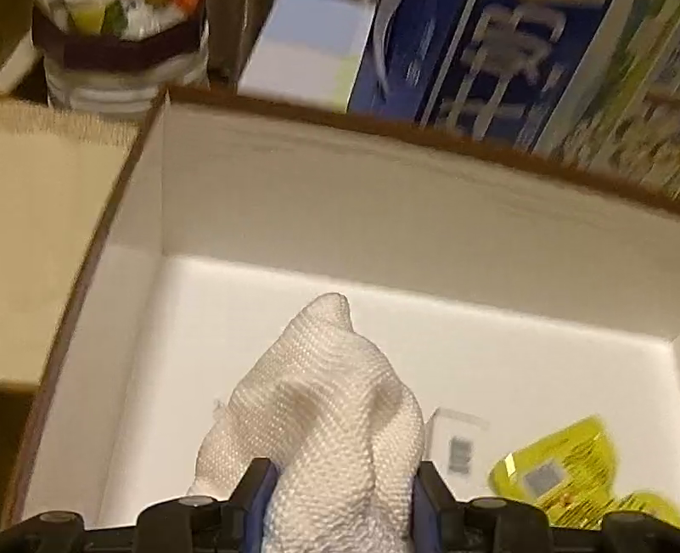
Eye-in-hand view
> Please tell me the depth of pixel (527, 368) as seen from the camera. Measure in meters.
0.355 meters
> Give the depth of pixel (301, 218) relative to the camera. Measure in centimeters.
32.6 centimeters
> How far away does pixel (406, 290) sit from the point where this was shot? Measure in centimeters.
36.7 centimeters
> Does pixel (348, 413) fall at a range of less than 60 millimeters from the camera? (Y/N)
N
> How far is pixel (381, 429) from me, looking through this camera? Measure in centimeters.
14.0 centimeters
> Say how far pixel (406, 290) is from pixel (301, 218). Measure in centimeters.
8.0 centimeters
